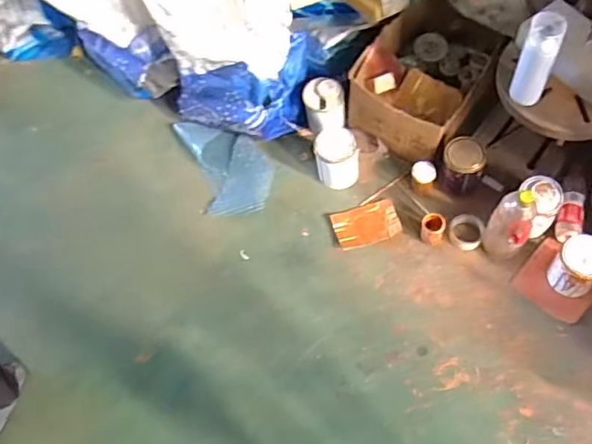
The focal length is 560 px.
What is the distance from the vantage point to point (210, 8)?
132.8 cm

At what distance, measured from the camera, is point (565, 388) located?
117.5 centimetres

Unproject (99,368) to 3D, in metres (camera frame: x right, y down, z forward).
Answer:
(-0.446, 0.338, 1.334)

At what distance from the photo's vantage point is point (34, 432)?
1.292 meters

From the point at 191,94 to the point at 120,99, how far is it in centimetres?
27.7

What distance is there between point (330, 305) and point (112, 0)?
0.913 meters

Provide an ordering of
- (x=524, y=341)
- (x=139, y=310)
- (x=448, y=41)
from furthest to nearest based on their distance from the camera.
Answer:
(x=448, y=41) → (x=139, y=310) → (x=524, y=341)

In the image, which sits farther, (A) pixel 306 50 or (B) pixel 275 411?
(A) pixel 306 50

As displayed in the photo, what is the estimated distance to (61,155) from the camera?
1.576 m

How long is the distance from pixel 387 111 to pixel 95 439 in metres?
1.011

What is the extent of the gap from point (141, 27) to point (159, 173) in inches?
14.54

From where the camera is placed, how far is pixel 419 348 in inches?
50.52

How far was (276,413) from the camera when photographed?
4.085 ft

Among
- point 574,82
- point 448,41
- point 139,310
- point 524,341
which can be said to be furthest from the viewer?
point 448,41

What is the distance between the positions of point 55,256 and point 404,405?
0.906m

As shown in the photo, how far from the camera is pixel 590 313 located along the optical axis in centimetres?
124.5

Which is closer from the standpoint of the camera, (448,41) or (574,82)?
(574,82)

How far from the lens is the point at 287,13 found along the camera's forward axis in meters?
1.411

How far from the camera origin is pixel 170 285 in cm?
141.0

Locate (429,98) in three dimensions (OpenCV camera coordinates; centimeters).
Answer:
(34.7, -31.8, 144.3)

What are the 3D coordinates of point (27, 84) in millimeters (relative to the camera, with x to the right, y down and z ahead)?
(-777, -401, 1774)

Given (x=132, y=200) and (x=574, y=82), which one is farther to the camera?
(x=132, y=200)

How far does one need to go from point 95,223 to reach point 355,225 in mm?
650
